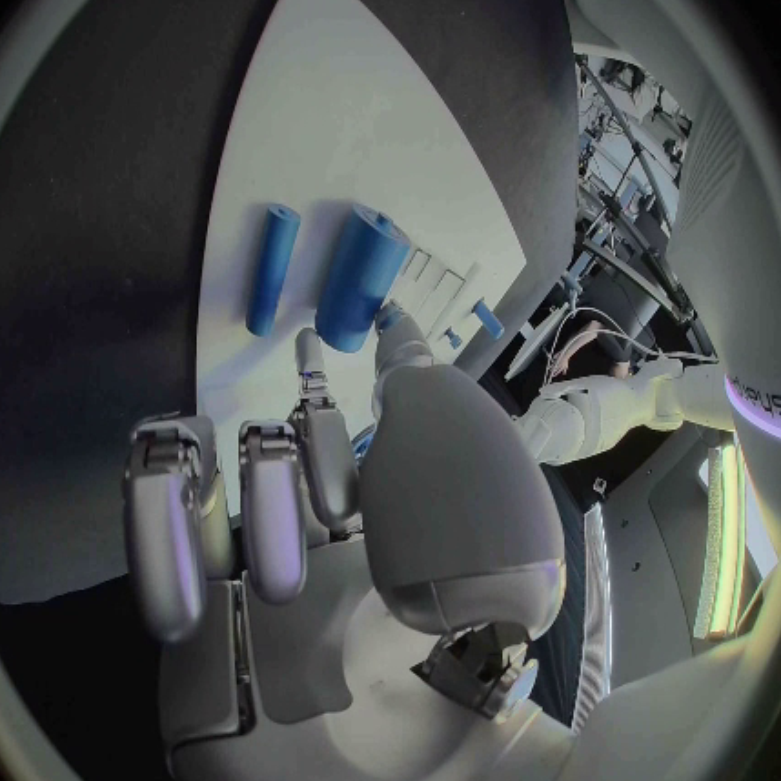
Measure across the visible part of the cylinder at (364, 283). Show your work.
Real size ~ 3.0 cm
Edge pixels: (331, 268), (387, 294)
Size in the image = sqrt((387 - 331)**2 + (294 - 268)**2) = 62 px
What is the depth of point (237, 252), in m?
0.090
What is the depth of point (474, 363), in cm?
54.1
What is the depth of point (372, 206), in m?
0.114
